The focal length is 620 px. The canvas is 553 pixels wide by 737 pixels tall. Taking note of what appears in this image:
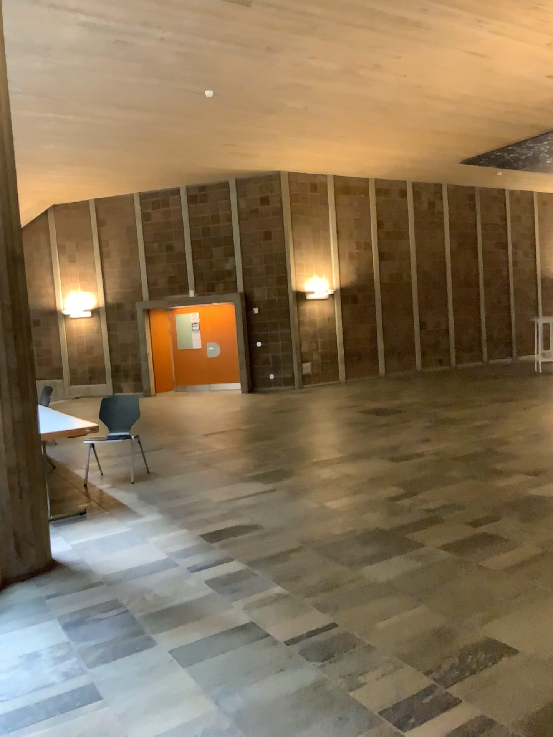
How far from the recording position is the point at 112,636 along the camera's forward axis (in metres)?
2.95

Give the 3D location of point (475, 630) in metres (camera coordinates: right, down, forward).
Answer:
(0.89, 1.20, 2.80)

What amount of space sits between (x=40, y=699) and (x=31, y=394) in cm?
188

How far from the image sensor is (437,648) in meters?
2.67

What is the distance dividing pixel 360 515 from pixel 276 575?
3.71 feet

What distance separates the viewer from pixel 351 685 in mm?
2443

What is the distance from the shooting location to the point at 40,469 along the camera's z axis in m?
3.84

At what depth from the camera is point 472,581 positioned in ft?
10.8

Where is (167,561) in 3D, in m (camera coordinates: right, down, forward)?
(-0.69, 1.22, 3.85)

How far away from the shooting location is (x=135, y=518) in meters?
4.76

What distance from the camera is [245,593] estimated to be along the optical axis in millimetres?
3336

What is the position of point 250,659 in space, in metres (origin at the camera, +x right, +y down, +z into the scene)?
(-0.12, 1.27, 2.68)

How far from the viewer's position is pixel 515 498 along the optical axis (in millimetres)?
4680

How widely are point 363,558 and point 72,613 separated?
1659mm

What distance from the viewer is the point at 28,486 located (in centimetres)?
376
